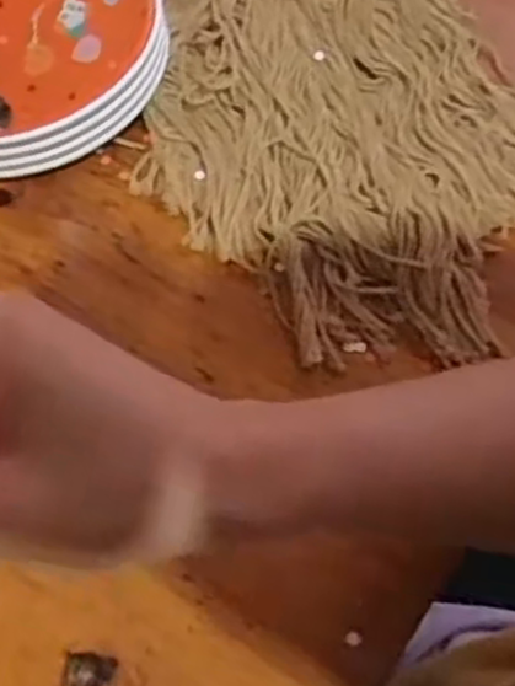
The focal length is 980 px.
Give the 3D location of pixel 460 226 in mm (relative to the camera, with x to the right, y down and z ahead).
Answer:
(94, -55, 457)

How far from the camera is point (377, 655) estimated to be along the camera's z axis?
0.382 metres

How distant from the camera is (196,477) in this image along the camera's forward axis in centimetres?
26.2

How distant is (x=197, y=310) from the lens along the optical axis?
0.452m

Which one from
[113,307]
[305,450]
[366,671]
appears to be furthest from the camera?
[113,307]

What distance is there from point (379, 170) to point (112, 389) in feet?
0.832

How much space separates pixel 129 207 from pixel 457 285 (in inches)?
6.32

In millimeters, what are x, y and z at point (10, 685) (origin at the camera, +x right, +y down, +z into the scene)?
(-91, 123, 375)

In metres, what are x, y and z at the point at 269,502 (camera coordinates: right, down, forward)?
(0.003, 0.042, 0.274)

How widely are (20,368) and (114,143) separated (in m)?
0.274

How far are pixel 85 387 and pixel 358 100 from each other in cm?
28.2

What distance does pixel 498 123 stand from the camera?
47.7 cm

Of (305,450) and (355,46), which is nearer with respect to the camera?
(305,450)

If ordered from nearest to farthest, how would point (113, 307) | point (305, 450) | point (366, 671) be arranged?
point (305, 450)
point (366, 671)
point (113, 307)

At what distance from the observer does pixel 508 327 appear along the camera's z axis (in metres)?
0.448

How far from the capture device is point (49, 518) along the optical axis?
0.242 m

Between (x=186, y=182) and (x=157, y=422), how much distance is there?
24.0 centimetres

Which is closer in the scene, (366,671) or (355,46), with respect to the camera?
(366,671)

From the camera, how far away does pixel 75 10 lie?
1.386 ft

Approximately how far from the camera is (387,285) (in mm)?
447

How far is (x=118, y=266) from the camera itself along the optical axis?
0.462 meters

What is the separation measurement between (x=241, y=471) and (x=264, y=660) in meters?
0.138

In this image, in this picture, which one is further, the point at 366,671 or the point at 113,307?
the point at 113,307
